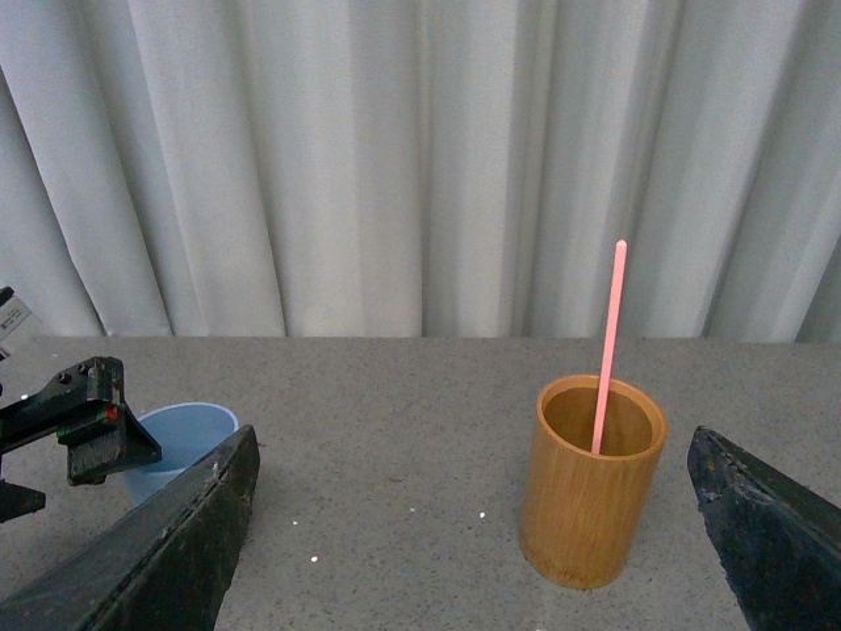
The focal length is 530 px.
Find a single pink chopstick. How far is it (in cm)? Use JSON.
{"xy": [609, 341], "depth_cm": 35.6}
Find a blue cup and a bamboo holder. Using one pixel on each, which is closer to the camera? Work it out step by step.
Blue cup: pixel (179, 434), depth: about 37.5 cm
Bamboo holder: pixel (591, 506), depth: about 32.4 cm
Comparison: 32.4 < 37.5
Closer: bamboo holder
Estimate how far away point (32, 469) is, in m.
0.465
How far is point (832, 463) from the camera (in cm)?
47.1
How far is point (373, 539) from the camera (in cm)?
40.3
